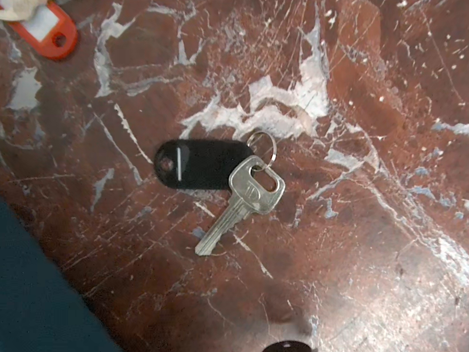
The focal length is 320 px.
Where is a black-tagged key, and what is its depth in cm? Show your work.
Position in the image: (194, 164)
Endpoints: (154, 164), (239, 164)
Size in pixels = 239 - 154 = 85 px
True size ≈ 4.2 cm
Distance = focal length × true size / size in pixels = 320 × 4.2 / 85 = 15.8 cm
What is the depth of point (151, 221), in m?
0.158
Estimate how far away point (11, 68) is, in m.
0.157
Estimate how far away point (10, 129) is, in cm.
15.8
